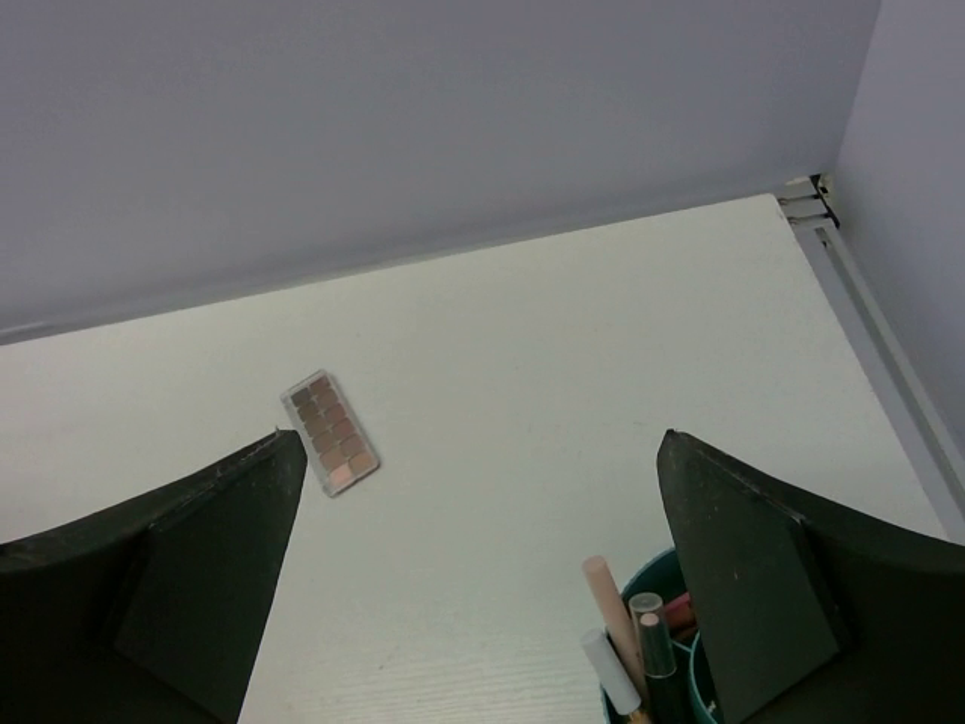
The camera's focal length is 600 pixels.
Should the camera swing right or left to bring the palette at pixel x=329, y=435 toward the centre of the view? Answer: left
Quick one, camera's view: which side of the palette at pixel x=329, y=435 is closer to the gripper, right or left? Answer: right
